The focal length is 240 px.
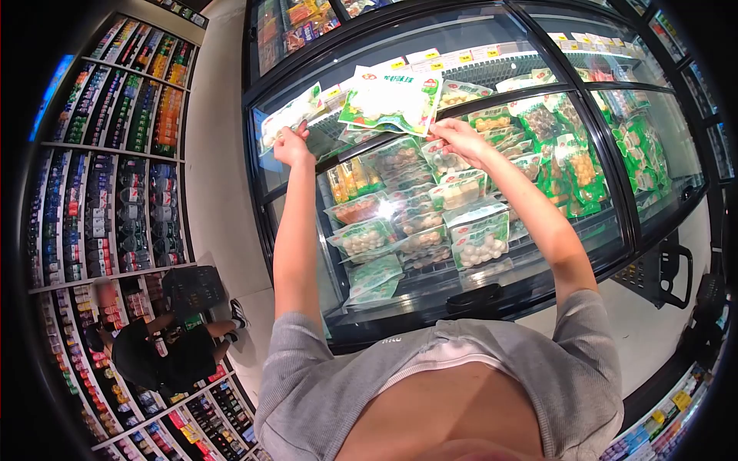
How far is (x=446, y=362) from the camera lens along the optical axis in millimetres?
230

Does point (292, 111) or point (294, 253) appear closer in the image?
point (294, 253)

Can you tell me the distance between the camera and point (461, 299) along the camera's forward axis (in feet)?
1.465

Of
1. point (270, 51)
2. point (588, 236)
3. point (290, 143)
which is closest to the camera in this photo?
point (290, 143)

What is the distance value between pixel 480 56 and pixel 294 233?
68.7cm

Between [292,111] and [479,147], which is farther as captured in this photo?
[292,111]

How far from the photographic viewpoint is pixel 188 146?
163.7 centimetres

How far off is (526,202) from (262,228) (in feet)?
1.992

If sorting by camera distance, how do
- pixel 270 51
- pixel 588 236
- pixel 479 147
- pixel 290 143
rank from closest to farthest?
pixel 479 147, pixel 290 143, pixel 588 236, pixel 270 51

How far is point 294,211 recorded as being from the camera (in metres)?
0.393

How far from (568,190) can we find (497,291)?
0.521 metres

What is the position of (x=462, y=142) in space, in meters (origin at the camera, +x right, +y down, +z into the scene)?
(0.137, -0.162, 0.349)

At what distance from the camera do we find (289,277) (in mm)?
343

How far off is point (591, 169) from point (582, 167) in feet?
0.181

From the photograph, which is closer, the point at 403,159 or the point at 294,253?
the point at 294,253

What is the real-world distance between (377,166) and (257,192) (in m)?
0.406

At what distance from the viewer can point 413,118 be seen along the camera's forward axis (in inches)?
15.96

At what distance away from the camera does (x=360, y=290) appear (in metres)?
0.767

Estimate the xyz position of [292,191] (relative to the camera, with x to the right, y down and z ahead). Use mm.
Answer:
(-158, -89, 405)

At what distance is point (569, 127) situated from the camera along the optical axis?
55.4 centimetres

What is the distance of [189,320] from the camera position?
4.686 ft

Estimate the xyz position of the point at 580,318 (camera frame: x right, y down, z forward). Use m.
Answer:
(0.221, 0.086, 0.178)

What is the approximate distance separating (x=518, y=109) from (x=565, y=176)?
0.280 m
